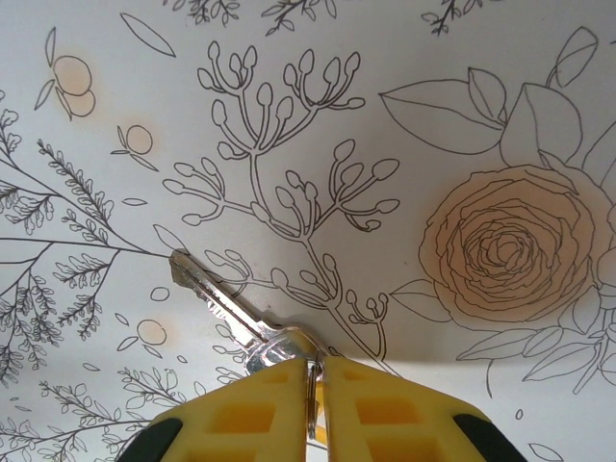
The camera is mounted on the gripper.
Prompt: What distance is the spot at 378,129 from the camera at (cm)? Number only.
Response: 8.0

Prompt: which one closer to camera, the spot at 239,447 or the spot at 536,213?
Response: spot at 239,447

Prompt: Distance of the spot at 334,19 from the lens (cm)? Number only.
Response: 7.4

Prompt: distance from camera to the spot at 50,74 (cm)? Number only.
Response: 8.7

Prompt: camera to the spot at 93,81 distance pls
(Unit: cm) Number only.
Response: 8.6

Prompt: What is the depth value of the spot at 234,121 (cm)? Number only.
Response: 8.4

